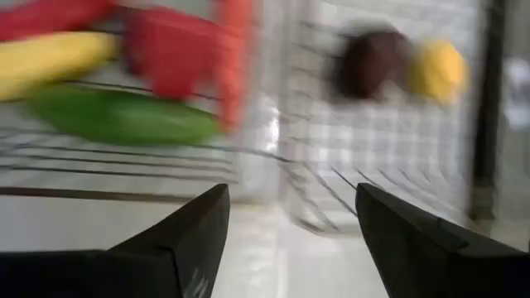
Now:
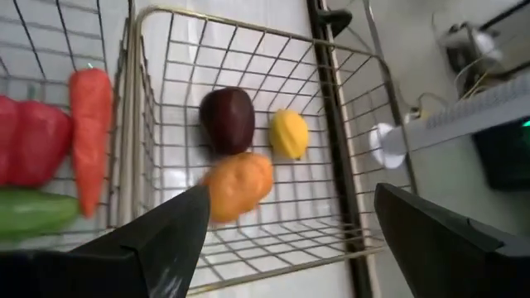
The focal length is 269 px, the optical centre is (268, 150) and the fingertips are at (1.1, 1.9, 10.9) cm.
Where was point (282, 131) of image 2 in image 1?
[431, 74]
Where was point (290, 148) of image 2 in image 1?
[436, 92]
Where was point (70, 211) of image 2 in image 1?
[208, 129]
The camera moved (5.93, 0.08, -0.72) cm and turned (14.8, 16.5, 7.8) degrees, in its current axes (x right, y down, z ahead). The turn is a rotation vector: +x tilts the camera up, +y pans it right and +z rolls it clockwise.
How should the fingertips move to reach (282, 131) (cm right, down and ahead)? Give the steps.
In image 1: (431, 74)
Lens distortion: small
Corrected for the turn = (431, 74) rotated by (-14.8, -16.5, -7.8) degrees = (329, 137)
Disparity in x = 329 - 282 = 47 px
Pixels from centre = 329 - 268 = 61 px
Depth = (focal length * move right - pixels from centre * move ahead) / disparity = (269 * 5.93 - 61 * (-0.72)) / 47 = (1595.17 - (-43.92)) / 47 = 1639.09 / 47 = 34.9 cm
Right of the camera = (x - centre x) * depth / focal length = (282 - 268) * 34.9 / 269 = 1.8 cm
Down from the camera = (y - centre y) * depth / focal length = (131 - 150) * 34.9 / 269 = -2.5 cm
From the fingertips = (right, down, depth) - fingertips = (1.8, -2.5, 34.9) - (1.1, 1.9, 10.9) = (0.7, -4.4, 24.0) cm
Between the fingers? no
